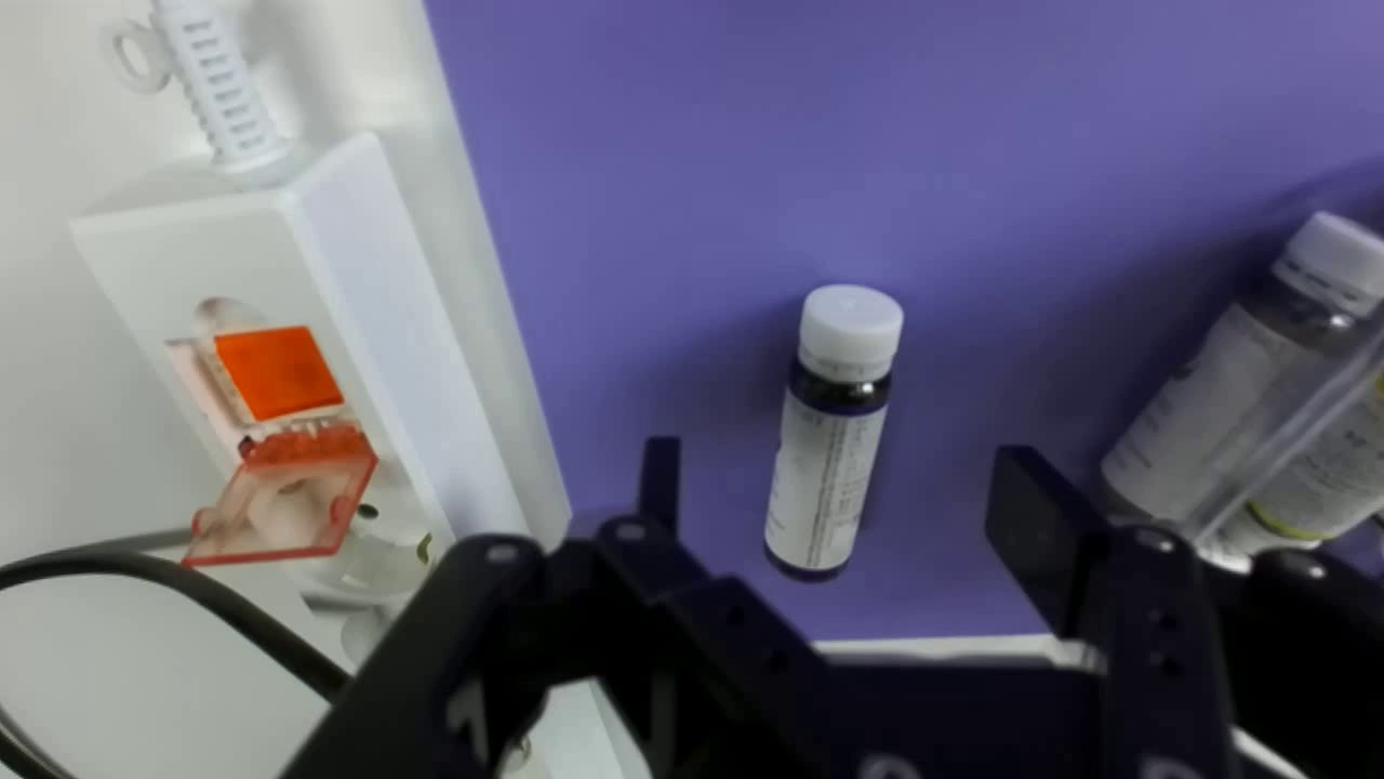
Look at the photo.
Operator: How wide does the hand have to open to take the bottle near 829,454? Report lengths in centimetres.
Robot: 2.4 cm
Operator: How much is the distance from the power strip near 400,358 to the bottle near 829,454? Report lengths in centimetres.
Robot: 10.1 cm
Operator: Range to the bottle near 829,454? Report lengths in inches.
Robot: 7.5 in
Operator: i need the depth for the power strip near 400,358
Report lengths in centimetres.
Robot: 17.4 cm
